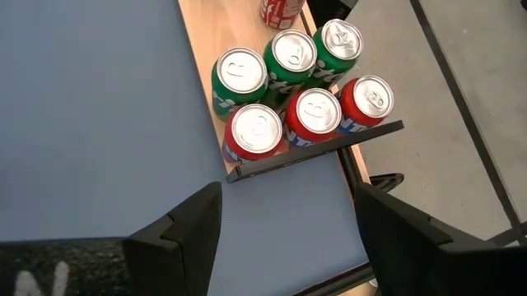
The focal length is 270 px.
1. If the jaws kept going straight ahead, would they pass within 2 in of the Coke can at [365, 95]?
no
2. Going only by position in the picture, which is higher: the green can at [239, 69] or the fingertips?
the green can at [239, 69]
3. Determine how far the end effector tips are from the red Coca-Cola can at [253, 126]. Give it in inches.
7.2 in
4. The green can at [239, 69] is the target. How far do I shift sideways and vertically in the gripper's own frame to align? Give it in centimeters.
4.2 cm left, 3.5 cm up
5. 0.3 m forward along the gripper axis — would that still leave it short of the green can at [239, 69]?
no
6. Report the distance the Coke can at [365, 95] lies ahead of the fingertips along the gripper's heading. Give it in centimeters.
22.9 cm
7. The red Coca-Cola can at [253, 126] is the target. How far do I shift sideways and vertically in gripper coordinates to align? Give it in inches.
1.0 in left, 0.8 in down
